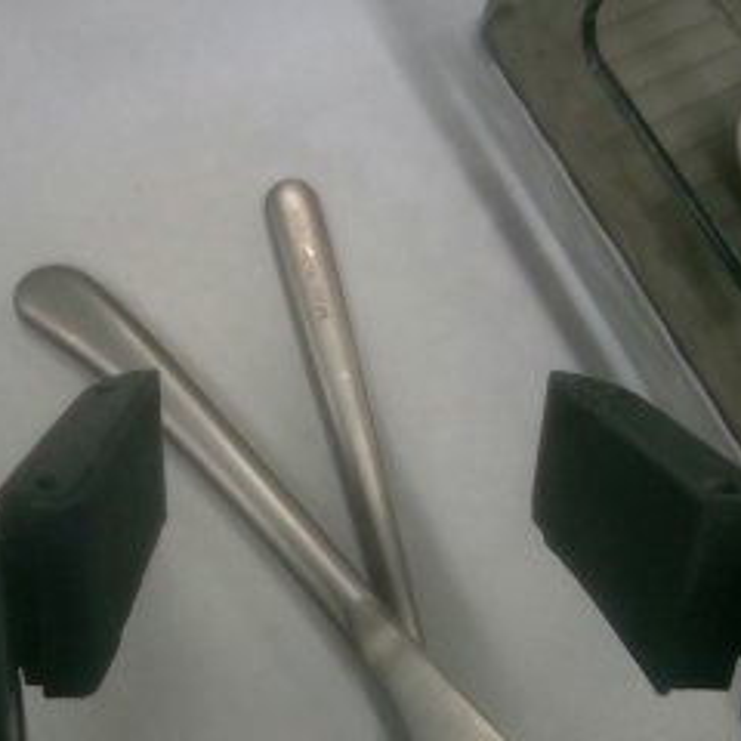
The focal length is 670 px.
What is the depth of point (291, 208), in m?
0.167
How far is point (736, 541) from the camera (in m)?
0.067
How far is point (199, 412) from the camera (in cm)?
15.1
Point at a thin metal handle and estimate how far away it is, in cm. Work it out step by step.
Pixel: (297, 223)
Opposite edges: (285, 184), (414, 639)
Span in pixels = √((414 - 285)² + (639 - 184)²) = 473 px
Real span ≈ 11.0 cm
Depth = focal length · real span / span in pixels = 670 · 11.0 / 473 = 15.6 cm
